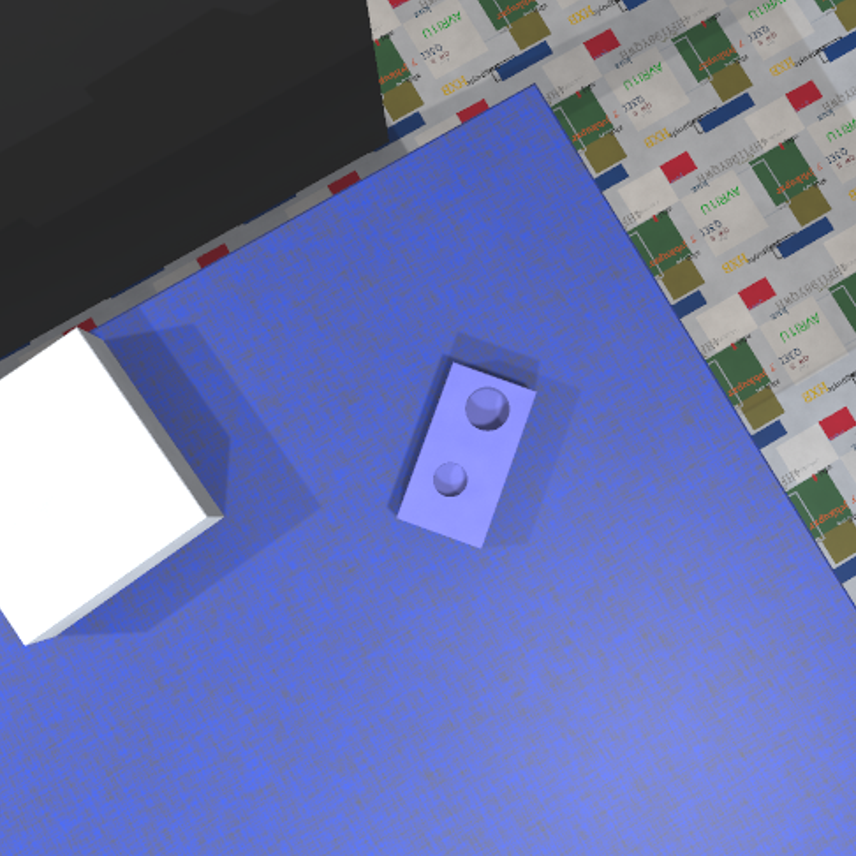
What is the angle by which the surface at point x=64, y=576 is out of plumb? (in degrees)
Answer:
90
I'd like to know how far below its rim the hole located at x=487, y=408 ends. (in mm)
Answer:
14
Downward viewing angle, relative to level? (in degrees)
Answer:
85
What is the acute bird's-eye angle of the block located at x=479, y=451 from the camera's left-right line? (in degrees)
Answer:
70
